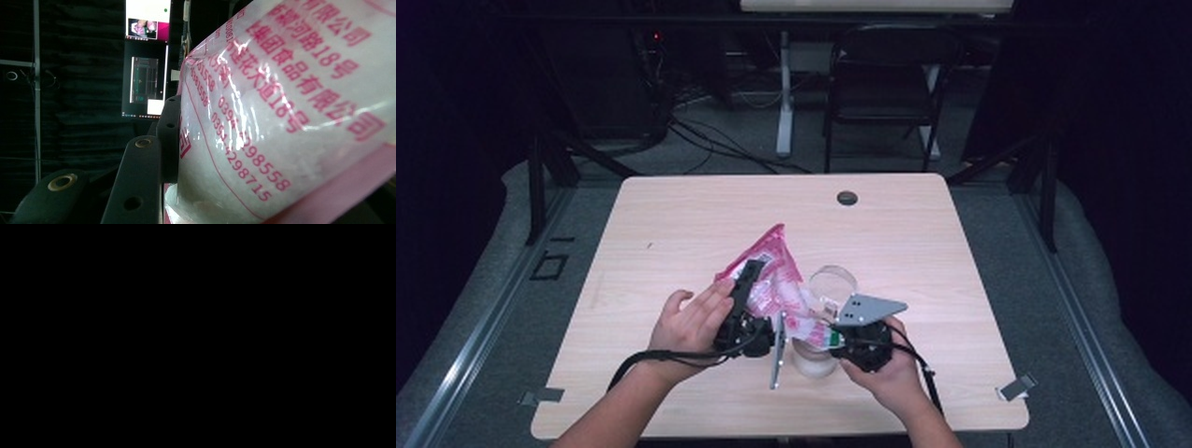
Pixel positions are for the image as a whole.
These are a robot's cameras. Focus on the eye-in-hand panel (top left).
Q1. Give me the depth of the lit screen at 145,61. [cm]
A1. Roughly 194.3 centimetres from the viewpoint.

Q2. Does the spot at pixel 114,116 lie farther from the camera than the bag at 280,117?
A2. Yep

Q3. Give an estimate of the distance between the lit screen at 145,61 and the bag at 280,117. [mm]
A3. I get 2017 millimetres.

